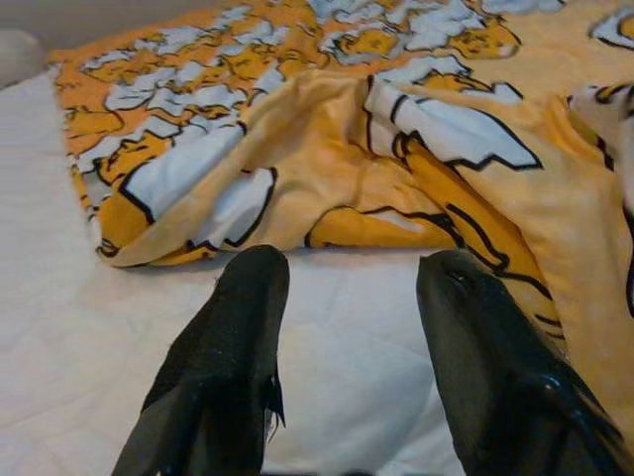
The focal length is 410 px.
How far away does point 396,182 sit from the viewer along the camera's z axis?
368 millimetres

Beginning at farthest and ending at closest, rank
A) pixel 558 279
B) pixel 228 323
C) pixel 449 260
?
pixel 558 279, pixel 449 260, pixel 228 323

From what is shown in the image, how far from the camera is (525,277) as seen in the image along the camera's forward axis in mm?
308

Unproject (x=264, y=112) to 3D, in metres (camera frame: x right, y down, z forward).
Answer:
(-0.054, -0.122, 0.390)

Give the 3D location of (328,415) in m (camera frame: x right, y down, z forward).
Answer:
(0.006, 0.126, 0.288)

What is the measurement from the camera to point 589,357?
29.6 centimetres

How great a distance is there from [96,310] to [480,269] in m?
0.37

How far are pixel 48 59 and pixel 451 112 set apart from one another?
3.677 ft

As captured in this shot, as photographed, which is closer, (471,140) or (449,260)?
(449,260)

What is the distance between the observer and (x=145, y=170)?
1.096 ft

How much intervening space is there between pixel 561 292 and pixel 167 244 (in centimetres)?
31.4

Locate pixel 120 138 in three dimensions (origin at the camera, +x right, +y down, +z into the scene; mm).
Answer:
(-295, -147, 591)

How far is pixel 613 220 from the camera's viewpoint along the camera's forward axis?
0.29 metres

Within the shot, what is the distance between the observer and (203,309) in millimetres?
77

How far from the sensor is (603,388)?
29.9 centimetres

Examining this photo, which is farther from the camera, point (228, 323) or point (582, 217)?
point (582, 217)

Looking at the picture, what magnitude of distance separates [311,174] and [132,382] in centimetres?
23.2

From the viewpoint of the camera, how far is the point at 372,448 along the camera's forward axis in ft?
0.96

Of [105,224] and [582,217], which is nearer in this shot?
[582,217]

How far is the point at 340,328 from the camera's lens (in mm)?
313

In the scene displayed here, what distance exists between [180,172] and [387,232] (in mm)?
182

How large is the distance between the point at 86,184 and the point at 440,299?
1.787ft

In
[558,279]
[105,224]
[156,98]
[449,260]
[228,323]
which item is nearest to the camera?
[228,323]
